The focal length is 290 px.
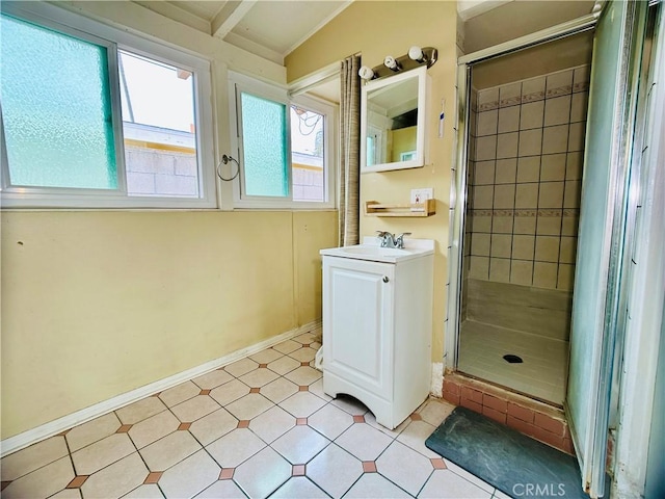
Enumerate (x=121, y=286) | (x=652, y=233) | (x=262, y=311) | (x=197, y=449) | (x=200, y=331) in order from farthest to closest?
(x=262, y=311) → (x=200, y=331) → (x=121, y=286) → (x=197, y=449) → (x=652, y=233)

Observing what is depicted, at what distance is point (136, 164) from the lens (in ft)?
5.72

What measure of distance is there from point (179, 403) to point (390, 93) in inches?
88.6

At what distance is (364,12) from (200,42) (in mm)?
1081

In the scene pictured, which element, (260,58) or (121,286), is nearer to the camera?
(121,286)

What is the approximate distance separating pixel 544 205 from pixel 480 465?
208cm

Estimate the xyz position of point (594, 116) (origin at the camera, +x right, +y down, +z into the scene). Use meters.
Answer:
(1.17, -0.59, 1.30)

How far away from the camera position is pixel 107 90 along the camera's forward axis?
162 cm

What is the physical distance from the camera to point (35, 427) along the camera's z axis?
4.73 ft

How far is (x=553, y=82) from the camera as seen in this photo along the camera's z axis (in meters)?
2.31

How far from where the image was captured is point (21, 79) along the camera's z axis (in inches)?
54.2

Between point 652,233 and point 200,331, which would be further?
point 200,331

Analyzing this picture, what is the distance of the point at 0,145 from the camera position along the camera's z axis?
1331 millimetres

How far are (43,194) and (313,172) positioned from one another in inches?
74.6

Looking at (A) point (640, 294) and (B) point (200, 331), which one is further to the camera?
(B) point (200, 331)

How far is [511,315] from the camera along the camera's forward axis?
8.59 ft

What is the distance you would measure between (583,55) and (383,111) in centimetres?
153

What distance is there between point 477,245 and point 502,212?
0.37m

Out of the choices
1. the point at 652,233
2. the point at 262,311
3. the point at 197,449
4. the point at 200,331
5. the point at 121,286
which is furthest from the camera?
the point at 262,311

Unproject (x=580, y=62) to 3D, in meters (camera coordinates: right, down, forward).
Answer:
(1.81, -1.36, 2.14)

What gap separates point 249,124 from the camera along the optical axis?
2246 millimetres

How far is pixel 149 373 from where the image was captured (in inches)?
71.5

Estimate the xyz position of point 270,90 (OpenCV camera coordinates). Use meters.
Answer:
(-0.49, -1.26, 2.34)
